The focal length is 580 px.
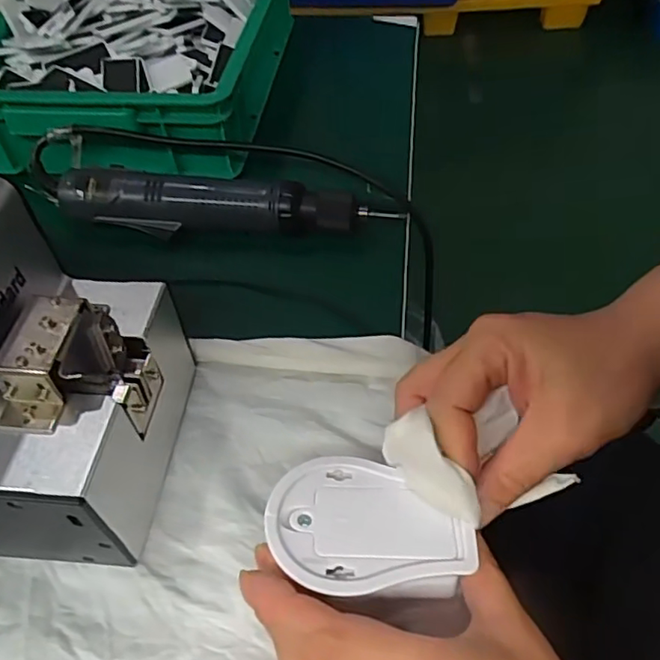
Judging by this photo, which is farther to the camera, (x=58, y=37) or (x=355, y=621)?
(x=58, y=37)

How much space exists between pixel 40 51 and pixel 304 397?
16.16 inches

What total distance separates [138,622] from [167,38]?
1.631 feet

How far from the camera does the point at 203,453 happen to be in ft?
1.091

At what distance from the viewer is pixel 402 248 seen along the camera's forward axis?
0.433m

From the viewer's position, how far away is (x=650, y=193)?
1676mm

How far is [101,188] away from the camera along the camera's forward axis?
443 millimetres

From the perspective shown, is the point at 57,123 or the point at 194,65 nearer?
the point at 57,123

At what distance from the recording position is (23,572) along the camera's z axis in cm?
29.1

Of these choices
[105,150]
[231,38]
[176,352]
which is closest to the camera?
[176,352]

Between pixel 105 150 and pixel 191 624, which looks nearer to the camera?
pixel 191 624

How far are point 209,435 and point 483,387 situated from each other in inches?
6.51

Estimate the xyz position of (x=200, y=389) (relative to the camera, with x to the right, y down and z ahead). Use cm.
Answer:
(-8.1, 3.7, 36.0)

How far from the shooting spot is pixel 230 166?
1.596ft

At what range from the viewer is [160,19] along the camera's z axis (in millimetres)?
538

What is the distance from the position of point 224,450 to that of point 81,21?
1.461 ft

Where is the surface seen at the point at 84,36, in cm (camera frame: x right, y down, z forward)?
(-22.8, -27.4, 54.1)

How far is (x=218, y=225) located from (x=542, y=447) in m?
0.287

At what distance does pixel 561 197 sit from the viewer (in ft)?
5.854

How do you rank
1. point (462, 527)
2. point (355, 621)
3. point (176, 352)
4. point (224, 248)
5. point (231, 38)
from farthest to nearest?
point (231, 38) > point (224, 248) > point (176, 352) > point (462, 527) > point (355, 621)

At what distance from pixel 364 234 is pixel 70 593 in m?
0.293

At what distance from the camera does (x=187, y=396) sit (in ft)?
1.168

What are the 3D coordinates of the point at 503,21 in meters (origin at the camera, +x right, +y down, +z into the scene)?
(0.590, -1.051, 1.976)
